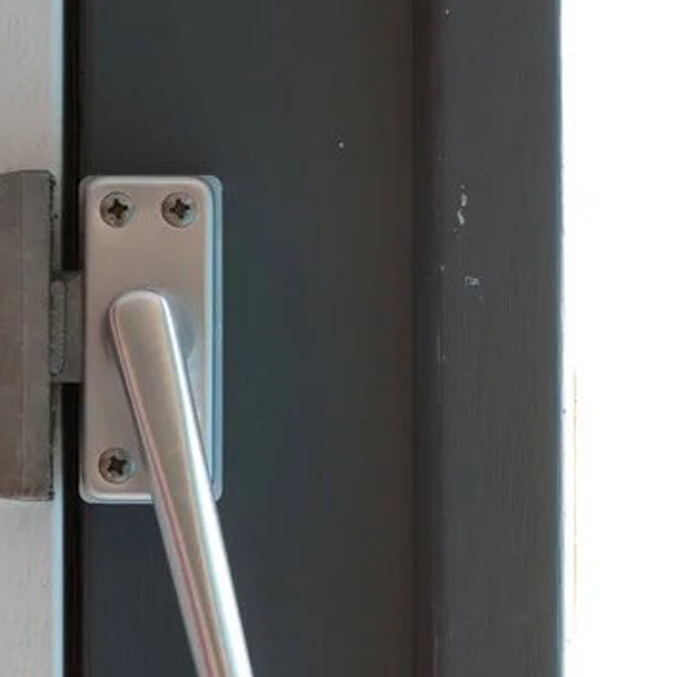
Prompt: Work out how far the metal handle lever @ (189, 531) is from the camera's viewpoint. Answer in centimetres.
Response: Around 35.4 centimetres.

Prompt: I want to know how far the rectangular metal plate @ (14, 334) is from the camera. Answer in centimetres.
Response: About 37.7 centimetres.

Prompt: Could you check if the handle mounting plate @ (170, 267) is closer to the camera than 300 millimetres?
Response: No

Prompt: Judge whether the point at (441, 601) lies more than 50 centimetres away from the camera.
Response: No

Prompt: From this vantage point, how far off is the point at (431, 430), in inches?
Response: 15.2 inches, roughly.

